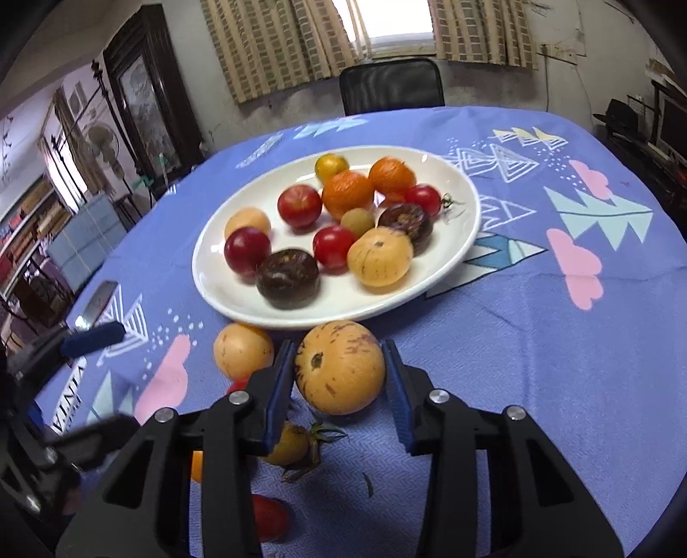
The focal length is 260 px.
The distance from the camera to pixel (x=140, y=319) comes out to 22.7 cm.
Pixel (x=171, y=404) sits 15.2 cm from the camera.
The vector from pixel (x=140, y=319) to the blue patterned tablecloth @ (x=536, y=344) has a length of 35.3 cm.
The camera is separated from the blue patterned tablecloth @ (x=536, y=344) by 12.1 cm.
Measured from the camera, pixel (x=534, y=306) is 13.7 cm away.
Pixel (x=278, y=88) is at a depth of 105.8 cm.
Depth-wise, of pixel (x=495, y=387) and pixel (x=234, y=374), the nearer is pixel (x=495, y=387).
